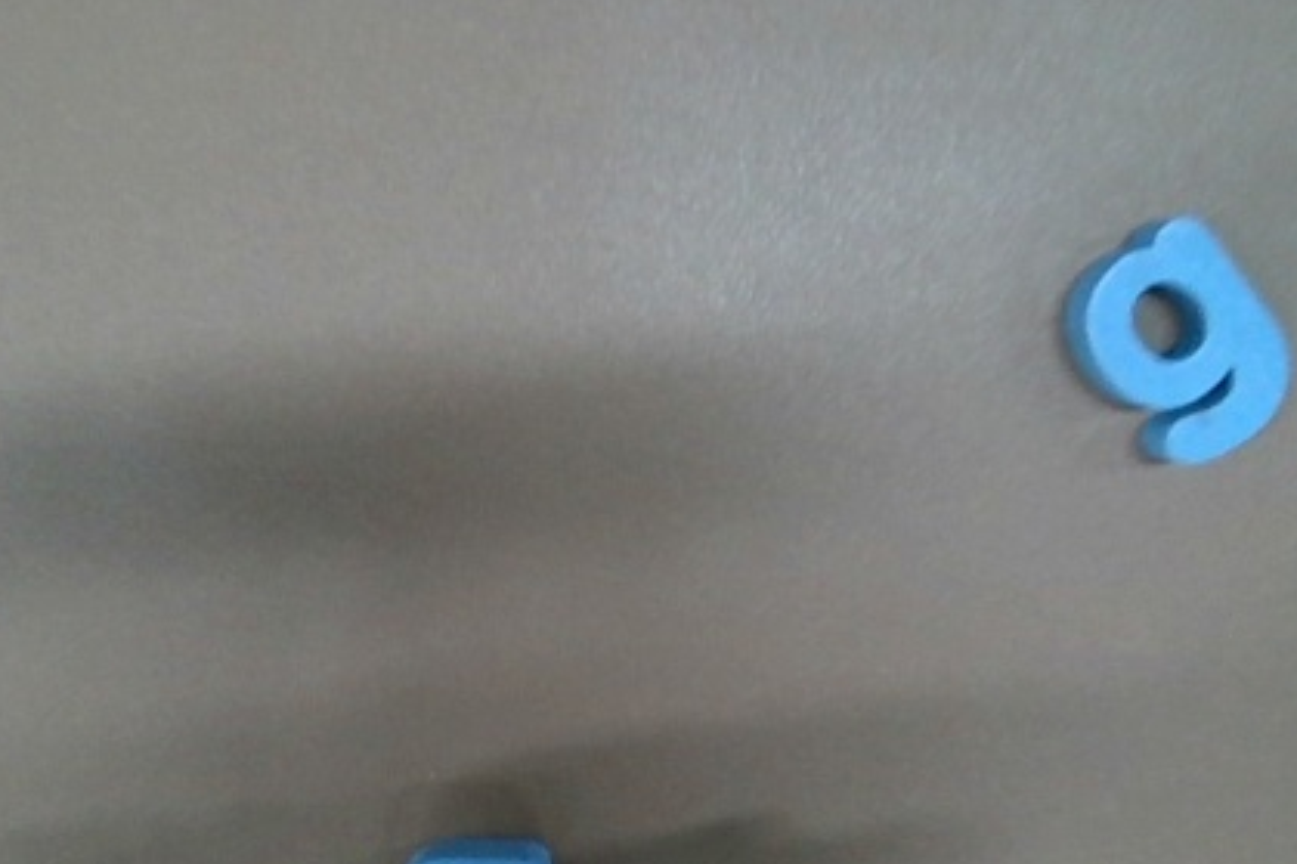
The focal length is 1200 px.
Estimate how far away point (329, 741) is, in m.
0.190
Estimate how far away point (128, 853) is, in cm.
19.2
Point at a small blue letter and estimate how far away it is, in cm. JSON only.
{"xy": [1211, 394], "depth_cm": 17.4}
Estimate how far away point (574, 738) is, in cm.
18.9
